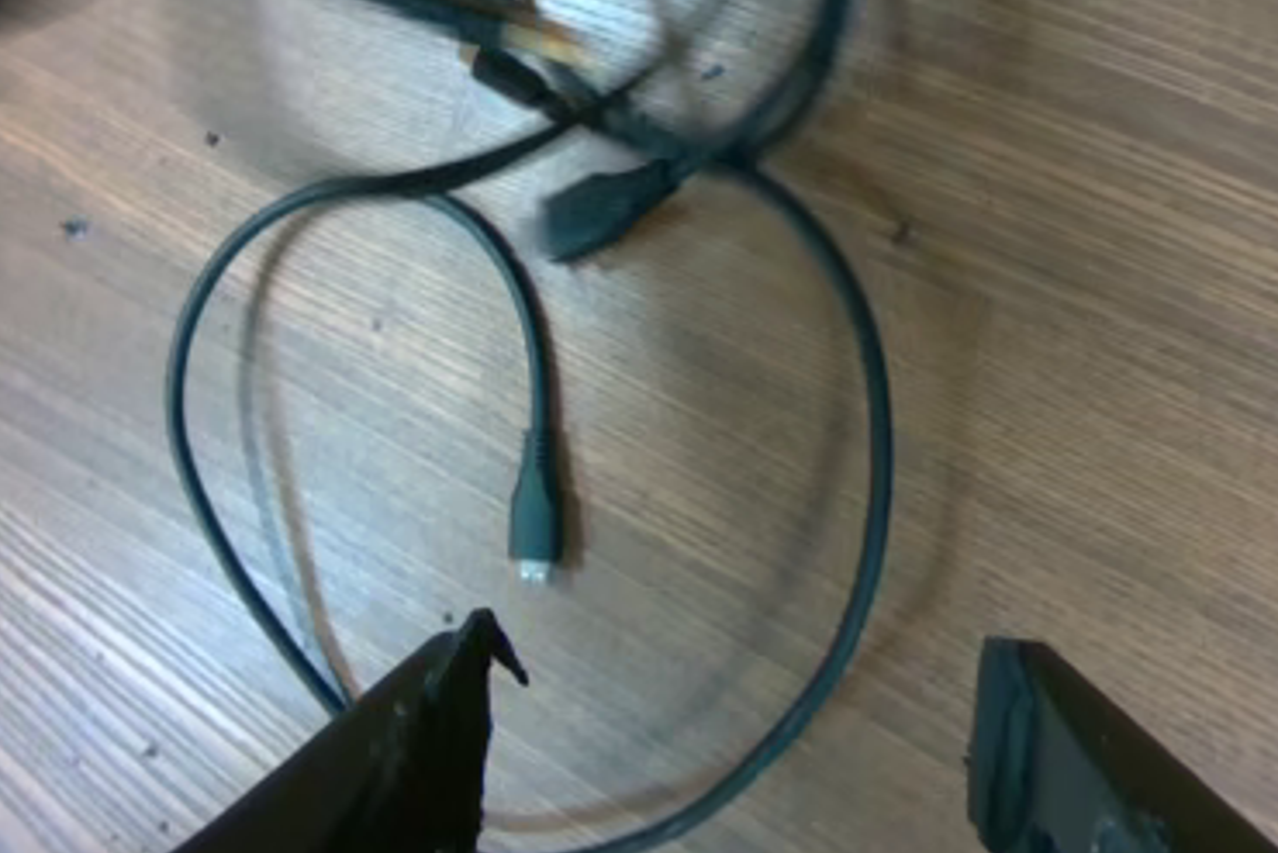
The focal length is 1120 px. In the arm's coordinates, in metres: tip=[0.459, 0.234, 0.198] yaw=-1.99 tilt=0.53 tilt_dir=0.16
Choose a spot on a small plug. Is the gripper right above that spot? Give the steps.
Small plug: pixel (537, 502)
Where the gripper would land: (992, 421)
Gap right in the picture ~ -0.132 m
Gap up in the picture ~ -0.029 m
Picture right, in the arm's axes = (cos(yaw), sin(yaw)) = (cos(-1.99), sin(-1.99)) = (-0.407, -0.913)
Picture up, in the arm's axes = (-sin(yaw), cos(yaw)) = (0.913, -0.407)
Move = gap right * picture right + gap up * picture up = -0.132 * (-0.407, -0.913) + (-0.029) * (0.913, -0.407) = (0.027, 0.132) m
Target = tip + move = (0.459, 0.234) + (0.027, 0.132) = (0.486, 0.366) m
Distance to move = sqrt(0.027**2 + 0.132**2) = 0.135 m
Lined up (within 0.02 m)? 0.135 >= 0.02, so no
